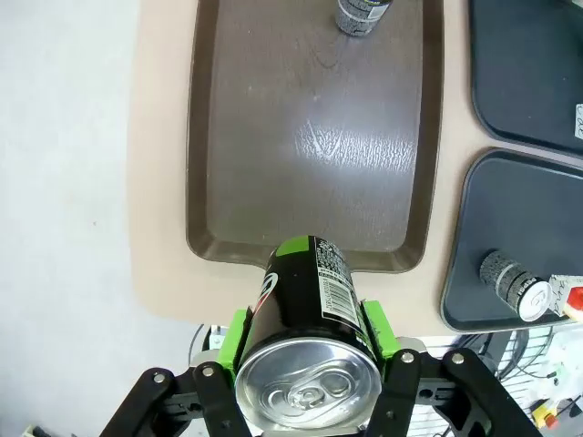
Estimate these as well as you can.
[request] Along the viewing direction, how far away is pixel (178, 131)? In cm, please.
[reply] 36.3
[request] Could you figure out which of the lifted can seen at (310, 315) and pixel (553, 257) is farther away?
[reply] pixel (553, 257)
[request] Please determine how far apart pixel (132, 315) and pixel (553, 257) are. In cm, please.
[reply] 147.9
[request] I want the one farther from the camera, pixel (299, 279) or pixel (132, 315).
[reply] pixel (132, 315)
[request] camera to pixel (513, 216) distance pls
In cm, please.
[reply] 39.5
[request] nearer the camera? pixel (506, 123) or pixel (107, 217)
[reply] pixel (506, 123)
